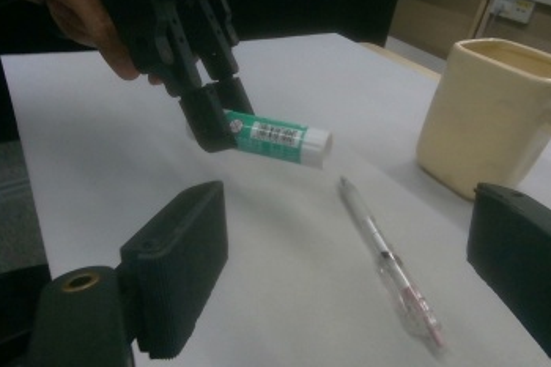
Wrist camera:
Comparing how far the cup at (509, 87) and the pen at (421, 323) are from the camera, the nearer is the pen.
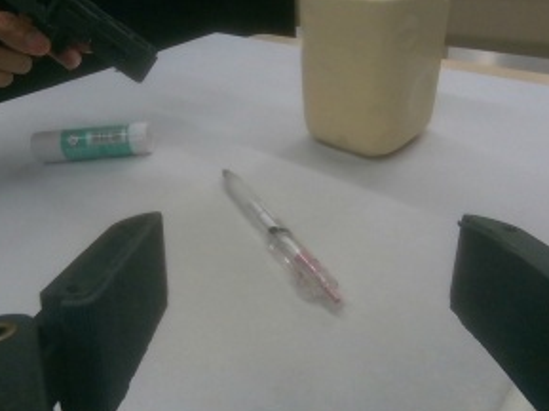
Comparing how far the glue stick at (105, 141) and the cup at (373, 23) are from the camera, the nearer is the cup.
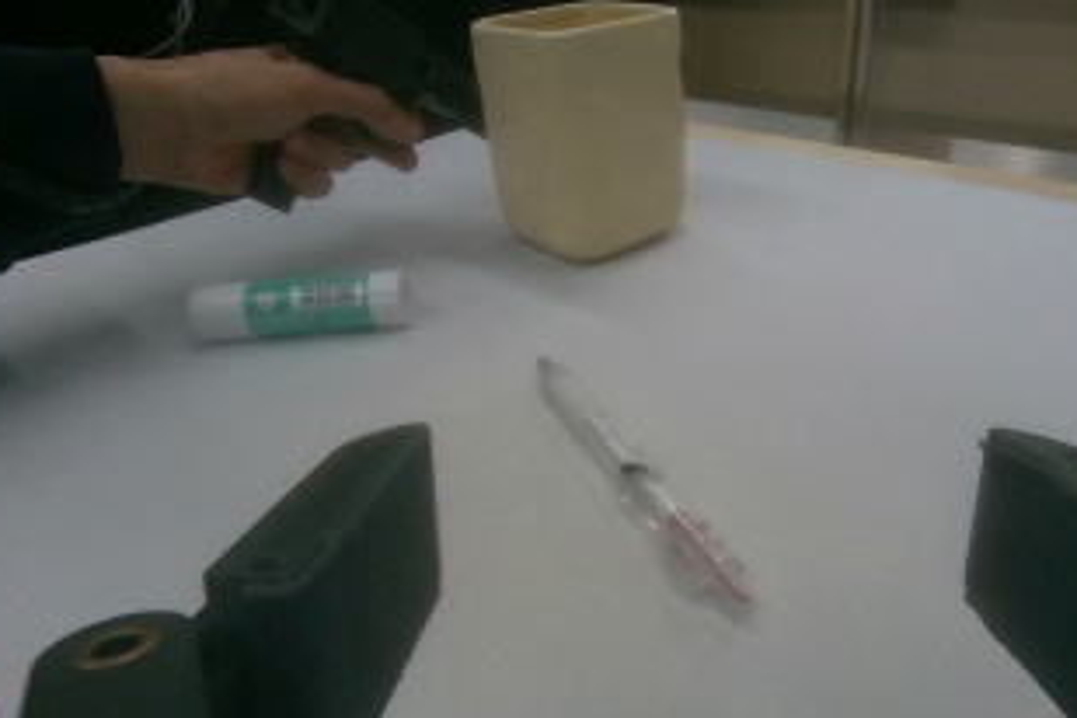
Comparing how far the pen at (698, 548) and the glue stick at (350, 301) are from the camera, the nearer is the pen.
